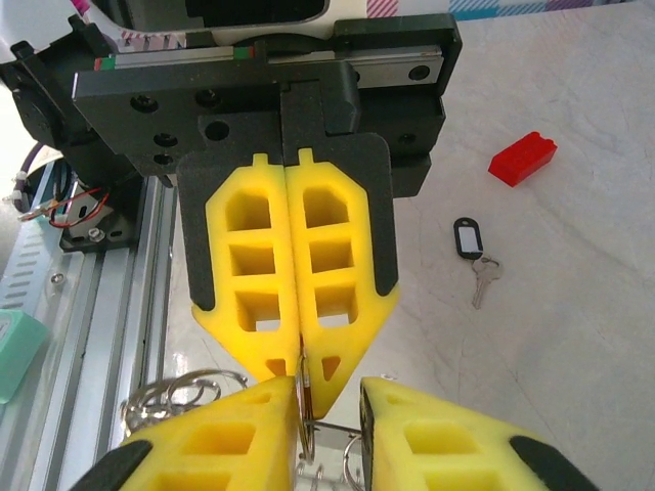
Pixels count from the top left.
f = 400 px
Ignoring sideways offset, the small red block at column 522, row 162 is ahead of the fingertips along the tool axis by 323 mm.
The lateral move that lines the hand up with the keys at column 481, row 279 is 131 mm right.
In the gripper's forward direction, the gap from the tips to the keys at column 481, row 279 measures 223 mm.
Seen from the wrist camera, the small red block at column 522, row 162 is offset from the fingertips by 193 mm right.
